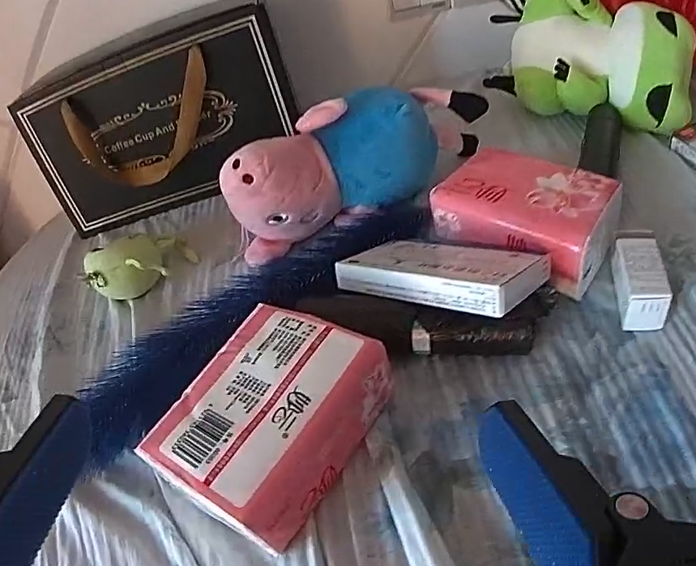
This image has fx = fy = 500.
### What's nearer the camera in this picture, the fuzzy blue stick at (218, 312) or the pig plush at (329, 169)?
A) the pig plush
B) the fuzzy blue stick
B

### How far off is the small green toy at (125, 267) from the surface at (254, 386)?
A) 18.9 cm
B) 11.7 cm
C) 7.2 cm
A

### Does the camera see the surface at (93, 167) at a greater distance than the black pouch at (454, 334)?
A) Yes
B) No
A

